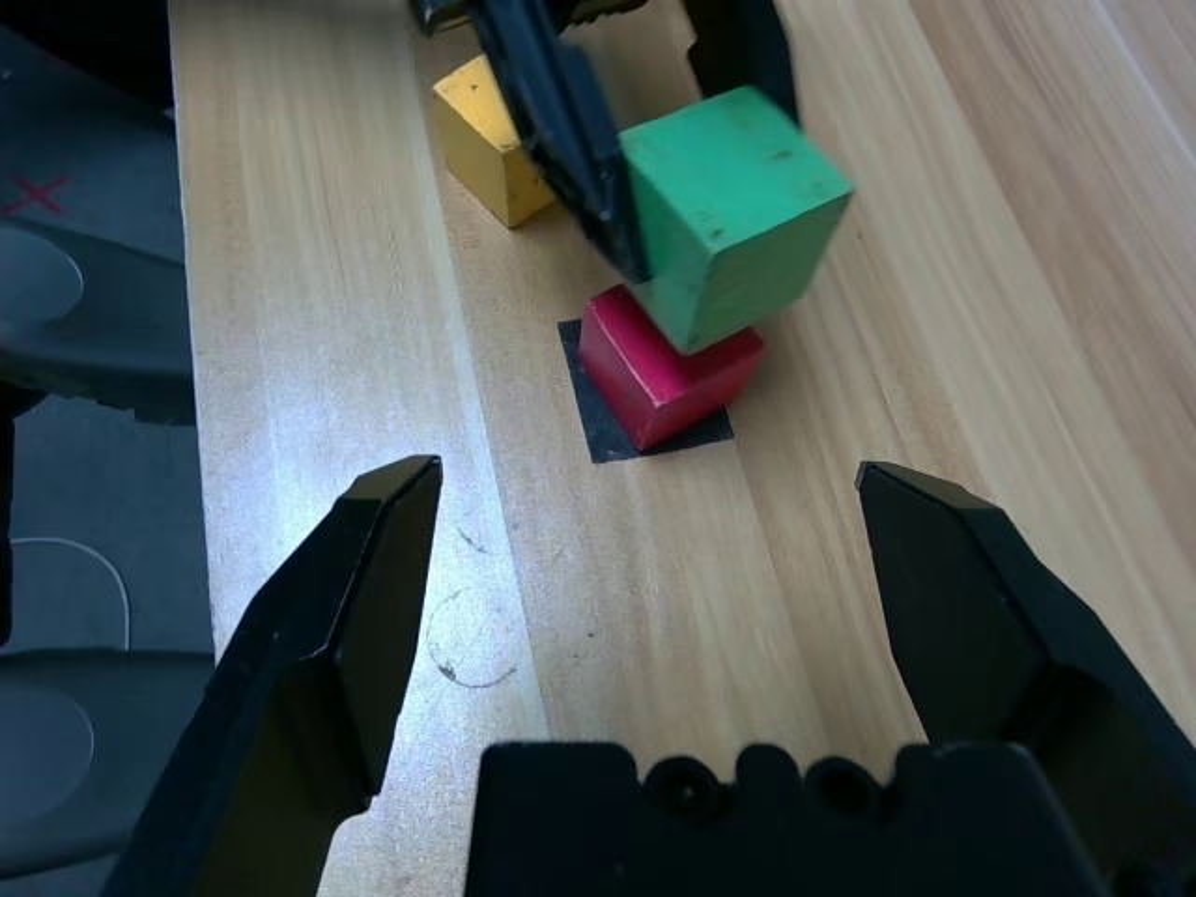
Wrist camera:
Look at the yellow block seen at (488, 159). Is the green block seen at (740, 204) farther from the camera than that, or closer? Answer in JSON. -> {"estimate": "closer"}
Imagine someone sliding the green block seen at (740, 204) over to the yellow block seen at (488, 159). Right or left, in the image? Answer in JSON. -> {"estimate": "left"}
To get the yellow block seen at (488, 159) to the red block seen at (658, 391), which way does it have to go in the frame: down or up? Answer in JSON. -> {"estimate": "down"}
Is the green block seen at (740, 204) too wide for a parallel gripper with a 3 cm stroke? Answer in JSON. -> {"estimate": true}
